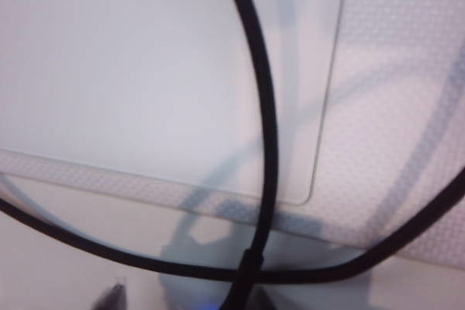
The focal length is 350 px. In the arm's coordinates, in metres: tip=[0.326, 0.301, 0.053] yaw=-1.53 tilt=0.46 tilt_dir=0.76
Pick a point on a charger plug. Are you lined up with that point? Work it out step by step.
Charger plug: at (236, 304)
Going straight down, the gripper lands at: (204, 268)
Gap right in the picture ≈ 0.012 m
Gap up in the picture ≈ -0.003 m
Picture right, in the arm's axes = (cos(yaw), sin(yaw)) = (cos(-1.53), sin(-1.53)) = (0.041, -0.999)
Picture up, in the arm's axes = (-sin(yaw), cos(yaw)) = (0.999, 0.041)
Move = gap right * picture right + gap up * picture up = 0.012 * (0.041, -0.999) + (-0.003) * (0.999, 0.041) = (-0.003, -0.012) m
Goal = tip + move = (0.326, 0.301) + (-0.003, -0.012) = (0.323, 0.289) m
Distance to move = sqrt((-0.003)^2 + (-0.012)^2) = 0.012 m
Lined up (within 0.02 m)? 0.012 < 0.02, so yes
